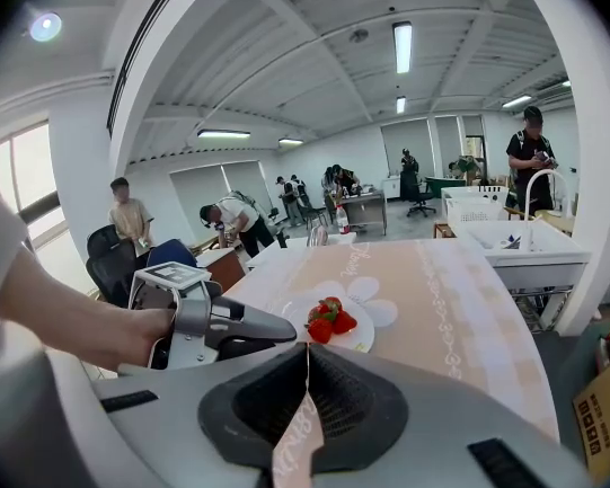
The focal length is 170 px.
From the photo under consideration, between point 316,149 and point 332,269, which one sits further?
point 316,149

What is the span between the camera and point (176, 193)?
3.550 m

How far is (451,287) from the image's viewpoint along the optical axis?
0.240 meters

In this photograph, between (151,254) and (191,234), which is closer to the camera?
(151,254)

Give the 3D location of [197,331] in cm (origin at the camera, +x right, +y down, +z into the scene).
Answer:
(-9.1, 7.2, 11.8)

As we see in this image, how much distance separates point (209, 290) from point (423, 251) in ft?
1.472

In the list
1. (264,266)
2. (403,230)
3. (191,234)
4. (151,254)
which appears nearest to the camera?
(264,266)

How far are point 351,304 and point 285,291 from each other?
0.568 ft

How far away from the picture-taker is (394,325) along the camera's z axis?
222mm

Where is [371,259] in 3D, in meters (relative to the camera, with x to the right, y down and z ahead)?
(0.168, 0.038, 0.411)

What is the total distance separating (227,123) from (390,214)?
4265 millimetres

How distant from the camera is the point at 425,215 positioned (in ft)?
11.244

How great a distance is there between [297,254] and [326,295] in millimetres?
267

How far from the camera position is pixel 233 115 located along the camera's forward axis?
2.800m

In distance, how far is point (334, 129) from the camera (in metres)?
5.210

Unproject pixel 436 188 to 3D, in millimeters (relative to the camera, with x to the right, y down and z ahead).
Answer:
(3746, -1658, 4069)

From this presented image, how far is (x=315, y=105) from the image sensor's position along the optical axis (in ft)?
11.269

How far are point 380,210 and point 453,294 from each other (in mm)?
3245

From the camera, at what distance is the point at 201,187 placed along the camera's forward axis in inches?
160.74

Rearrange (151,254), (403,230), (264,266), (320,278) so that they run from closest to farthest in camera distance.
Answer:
(320,278), (264,266), (151,254), (403,230)

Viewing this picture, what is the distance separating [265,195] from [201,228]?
2505 mm

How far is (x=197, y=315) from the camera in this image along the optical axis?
128 mm

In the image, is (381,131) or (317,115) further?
(381,131)
